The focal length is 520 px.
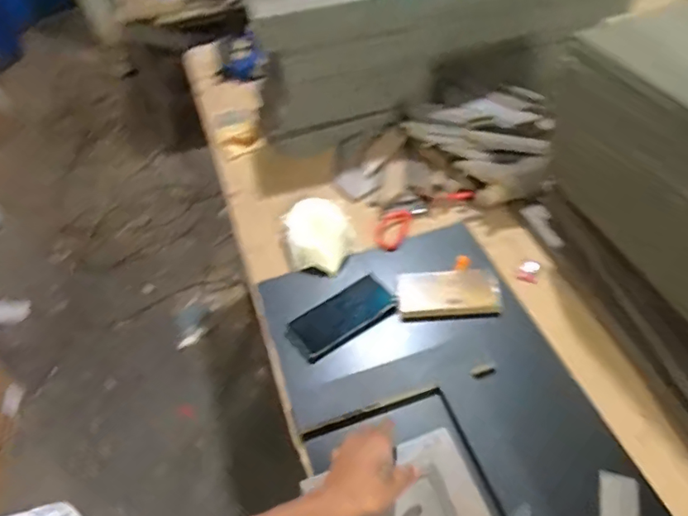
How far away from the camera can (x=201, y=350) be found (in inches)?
68.55

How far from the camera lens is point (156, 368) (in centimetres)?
171.5

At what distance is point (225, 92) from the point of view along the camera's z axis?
3.810 feet

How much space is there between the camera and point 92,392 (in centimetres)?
165.6

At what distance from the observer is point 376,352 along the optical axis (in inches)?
28.97

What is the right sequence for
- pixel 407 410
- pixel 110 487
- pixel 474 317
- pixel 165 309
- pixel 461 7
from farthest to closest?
pixel 165 309 → pixel 110 487 → pixel 461 7 → pixel 474 317 → pixel 407 410

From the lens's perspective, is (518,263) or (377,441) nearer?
(377,441)

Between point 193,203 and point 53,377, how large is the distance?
823 millimetres

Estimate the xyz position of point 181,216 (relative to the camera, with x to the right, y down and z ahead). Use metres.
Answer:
(-0.628, -0.149, 2.086)

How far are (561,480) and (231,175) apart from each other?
2.511 ft

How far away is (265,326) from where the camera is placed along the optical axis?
0.789 metres

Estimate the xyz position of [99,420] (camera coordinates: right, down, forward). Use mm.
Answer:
(-748, 508, 1588)

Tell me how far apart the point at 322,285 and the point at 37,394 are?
4.321ft

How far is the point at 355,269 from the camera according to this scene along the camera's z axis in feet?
2.726

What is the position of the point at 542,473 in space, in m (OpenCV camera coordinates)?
(0.243, 0.264, 0.595)

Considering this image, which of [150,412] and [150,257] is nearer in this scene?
[150,412]

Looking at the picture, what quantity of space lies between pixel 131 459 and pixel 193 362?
341mm

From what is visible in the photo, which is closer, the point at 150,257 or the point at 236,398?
the point at 236,398

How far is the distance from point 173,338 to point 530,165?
4.395 feet

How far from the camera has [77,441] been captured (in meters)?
1.556

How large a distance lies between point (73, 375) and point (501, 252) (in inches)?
58.59

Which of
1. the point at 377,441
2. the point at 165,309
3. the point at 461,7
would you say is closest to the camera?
the point at 377,441

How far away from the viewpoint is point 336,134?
103.4cm
